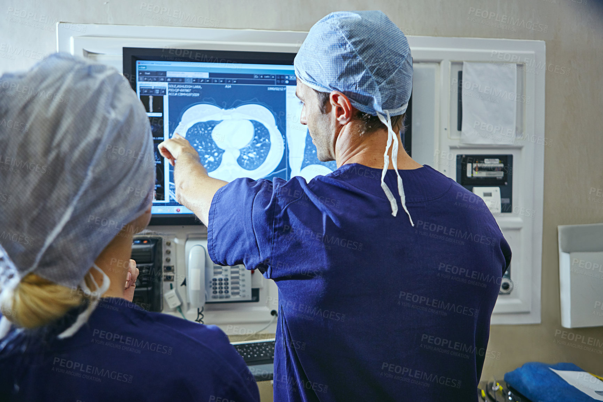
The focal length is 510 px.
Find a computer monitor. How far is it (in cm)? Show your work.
Position in the image: (222, 116)
Opposite edges: (125, 75), (335, 163)
Size in the image = √((335 - 125)² + (163 - 75)²) = 228 px
Actual size ≈ 53.1 cm
Distance = focal length × actual size / size in the image = 510 × 53.1 / 228 = 118.8 cm
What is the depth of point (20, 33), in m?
1.190
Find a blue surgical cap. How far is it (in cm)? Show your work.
Position in the image: (362, 70)
Opposite edges: (333, 13), (412, 224)
Size in the image = √((412 - 333)² + (224 - 13)²) = 225 px
Actual size ≈ 35.3 cm
Distance = focal length × actual size / size in the image = 510 × 35.3 / 225 = 80.0 cm
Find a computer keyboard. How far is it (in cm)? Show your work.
Position in the image: (256, 351)
Opposite edges: (234, 348), (274, 353)
Size in the image = √((274 - 234)² + (353 - 348)²) = 40 px
Actual size ≈ 8.8 cm
Distance = focal length × actual size / size in the image = 510 × 8.8 / 40 = 112.2 cm
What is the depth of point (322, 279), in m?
0.730
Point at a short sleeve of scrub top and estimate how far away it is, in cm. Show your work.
Position in the image: (243, 224)
Opposite edges: (234, 265), (251, 179)
Size in the image = √((251 - 234)² + (265 - 179)²) = 88 px
Actual size ≈ 13.2 cm
Distance = focal length × actual size / size in the image = 510 × 13.2 / 88 = 76.5 cm
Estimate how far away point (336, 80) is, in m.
0.802
